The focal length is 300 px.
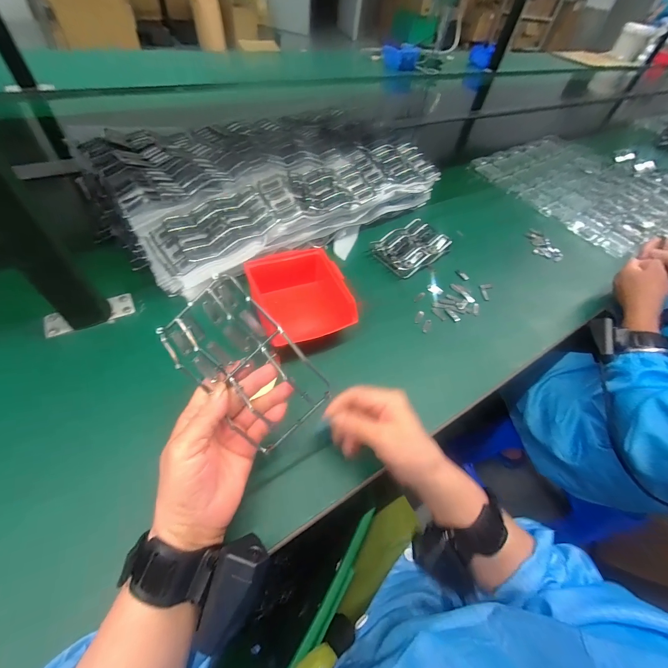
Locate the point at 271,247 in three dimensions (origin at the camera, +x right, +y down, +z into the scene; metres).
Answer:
(-0.098, -0.137, 0.478)

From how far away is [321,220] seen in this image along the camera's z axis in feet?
1.70

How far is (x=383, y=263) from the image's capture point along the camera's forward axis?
56.8cm

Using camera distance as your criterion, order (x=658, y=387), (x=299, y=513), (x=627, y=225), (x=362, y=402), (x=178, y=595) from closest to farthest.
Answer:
(x=178, y=595)
(x=362, y=402)
(x=299, y=513)
(x=658, y=387)
(x=627, y=225)

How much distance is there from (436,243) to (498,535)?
0.48 m

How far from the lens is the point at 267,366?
269 millimetres

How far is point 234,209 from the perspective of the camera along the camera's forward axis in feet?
1.54

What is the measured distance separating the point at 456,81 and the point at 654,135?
99.4cm

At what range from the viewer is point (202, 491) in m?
0.24

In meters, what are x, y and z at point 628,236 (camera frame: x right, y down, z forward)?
(0.695, -0.231, 0.712)

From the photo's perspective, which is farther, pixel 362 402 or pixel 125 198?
pixel 125 198

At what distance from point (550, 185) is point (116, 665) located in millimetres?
1165

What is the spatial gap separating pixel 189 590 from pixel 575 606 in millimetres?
305

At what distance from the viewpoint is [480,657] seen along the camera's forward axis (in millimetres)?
202

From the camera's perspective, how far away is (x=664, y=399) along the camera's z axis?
0.40 metres

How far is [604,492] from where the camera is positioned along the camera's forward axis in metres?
0.57

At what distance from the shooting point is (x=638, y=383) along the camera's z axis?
43.8 centimetres

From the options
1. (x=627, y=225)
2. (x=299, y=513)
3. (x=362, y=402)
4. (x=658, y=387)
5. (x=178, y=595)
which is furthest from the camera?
(x=627, y=225)

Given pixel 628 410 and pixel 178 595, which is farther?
pixel 628 410

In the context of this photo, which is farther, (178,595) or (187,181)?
(187,181)

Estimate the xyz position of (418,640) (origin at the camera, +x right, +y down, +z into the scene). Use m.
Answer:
(0.063, 0.228, 0.224)

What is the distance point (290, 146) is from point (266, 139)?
0.06 metres

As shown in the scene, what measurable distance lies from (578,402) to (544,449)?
0.436 ft
